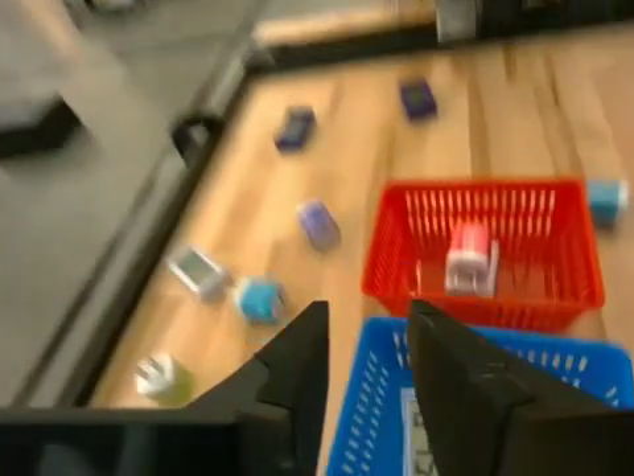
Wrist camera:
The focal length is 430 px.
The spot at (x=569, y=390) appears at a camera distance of 0.06 meters.
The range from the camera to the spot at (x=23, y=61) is 3.63 meters.
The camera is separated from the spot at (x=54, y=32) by 3.87 meters.
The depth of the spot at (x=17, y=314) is 1.72 meters.
